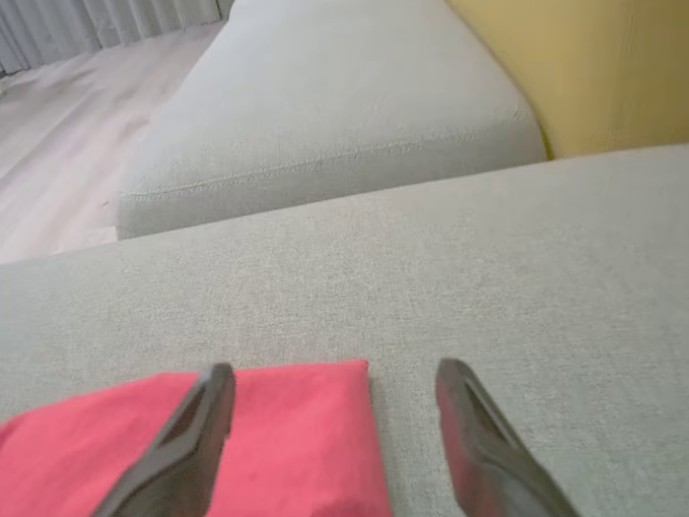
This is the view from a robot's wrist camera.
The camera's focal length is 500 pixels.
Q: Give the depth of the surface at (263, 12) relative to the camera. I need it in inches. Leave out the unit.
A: 51.9
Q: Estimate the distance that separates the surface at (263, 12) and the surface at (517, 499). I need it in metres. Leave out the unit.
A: 1.417
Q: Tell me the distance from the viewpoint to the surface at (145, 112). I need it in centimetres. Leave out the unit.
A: 219.5
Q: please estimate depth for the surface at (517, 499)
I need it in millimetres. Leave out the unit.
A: 71
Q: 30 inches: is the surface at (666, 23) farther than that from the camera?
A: nope
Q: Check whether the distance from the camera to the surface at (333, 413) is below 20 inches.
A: yep
